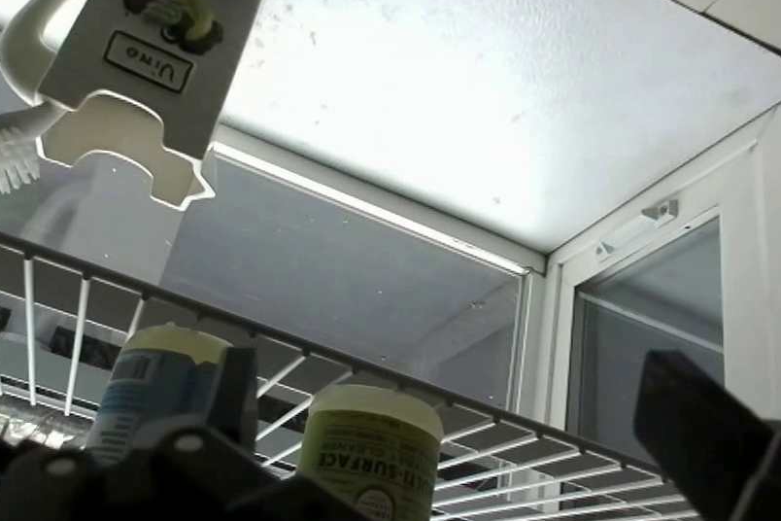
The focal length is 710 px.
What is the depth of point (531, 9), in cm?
52.6
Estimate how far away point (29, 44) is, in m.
0.503
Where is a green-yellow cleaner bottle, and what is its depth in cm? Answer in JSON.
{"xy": [372, 447], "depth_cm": 32.2}
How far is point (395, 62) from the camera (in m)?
0.602
